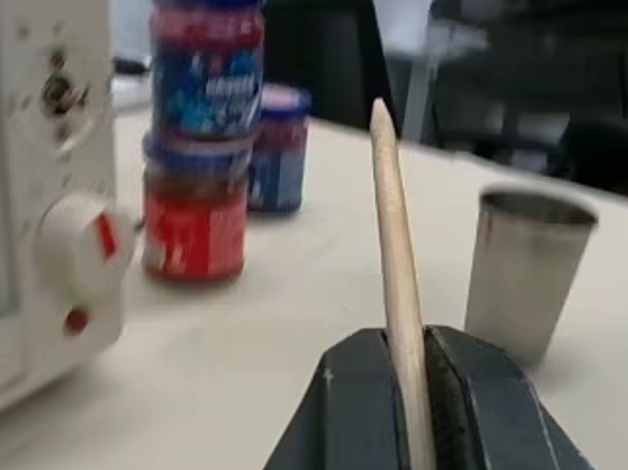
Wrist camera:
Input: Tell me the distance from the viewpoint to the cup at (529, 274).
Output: It's about 38.2 cm away.
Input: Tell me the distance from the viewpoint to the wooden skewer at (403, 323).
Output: It's about 9.6 cm away.
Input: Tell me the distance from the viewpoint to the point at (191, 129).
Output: It's about 40.8 cm away.
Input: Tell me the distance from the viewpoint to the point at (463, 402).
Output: It's about 7.4 cm away.
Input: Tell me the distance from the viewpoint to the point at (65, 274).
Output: It's about 29.0 cm away.
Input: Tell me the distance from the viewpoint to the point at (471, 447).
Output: It's about 6.8 cm away.
